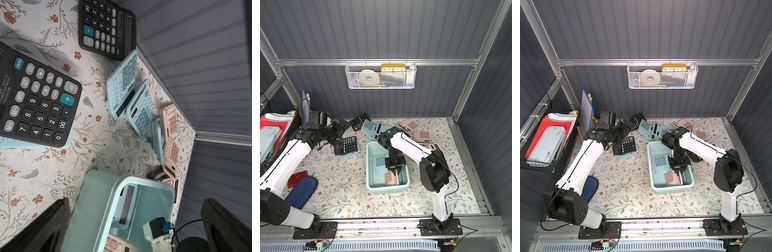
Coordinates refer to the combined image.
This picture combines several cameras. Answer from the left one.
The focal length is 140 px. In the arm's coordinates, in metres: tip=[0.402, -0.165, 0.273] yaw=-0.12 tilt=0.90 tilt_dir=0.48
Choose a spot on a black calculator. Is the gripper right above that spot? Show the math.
Black calculator: at (10, 91)
Spot straight below the gripper: (37, 152)
Error right in the image: about -0.043 m
Error up in the image: about 0.097 m
Image right, in the arm's axes = (cos(yaw), sin(yaw)) = (cos(-0.12), sin(-0.12)) = (0.993, -0.120)
Image up, in the arm's axes = (-sin(yaw), cos(yaw)) = (0.120, 0.993)
Move = error right * image right + error up * image up = -0.043 * (0.993, -0.120) + 0.097 * (0.120, 0.993) = (-0.031, 0.101) m
New position = tip + move = (0.402, -0.165) + (-0.031, 0.101) = (0.371, -0.064) m
Length of the move = sqrt((-0.031)^2 + 0.101^2) = 0.106 m
Lined up (within 0.02 m)? 0.106 >= 0.02, so no
